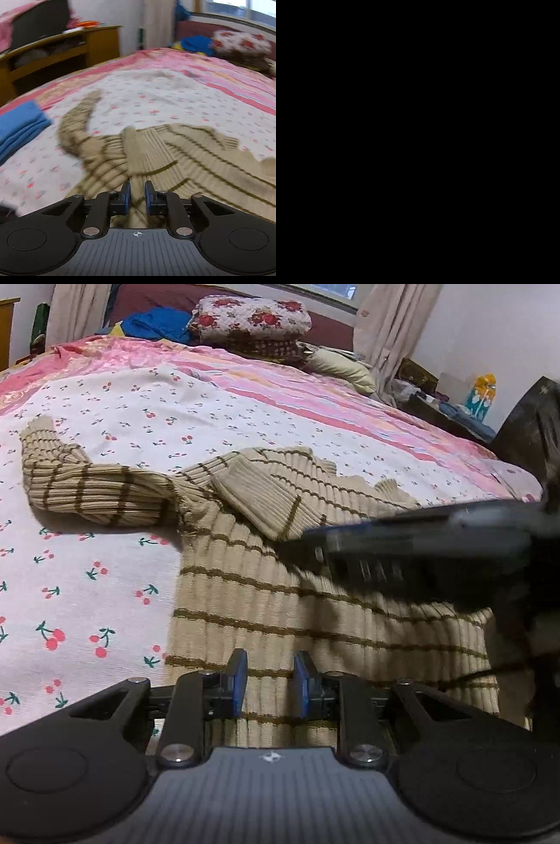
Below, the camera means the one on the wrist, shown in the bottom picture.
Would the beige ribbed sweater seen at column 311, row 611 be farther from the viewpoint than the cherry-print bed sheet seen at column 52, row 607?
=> yes
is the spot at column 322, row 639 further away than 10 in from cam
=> no
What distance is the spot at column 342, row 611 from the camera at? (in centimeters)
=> 20.3 cm
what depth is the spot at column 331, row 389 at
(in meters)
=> 0.890 m
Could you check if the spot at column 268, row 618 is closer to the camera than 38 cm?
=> yes
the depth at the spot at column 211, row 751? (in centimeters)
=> 5.8 cm
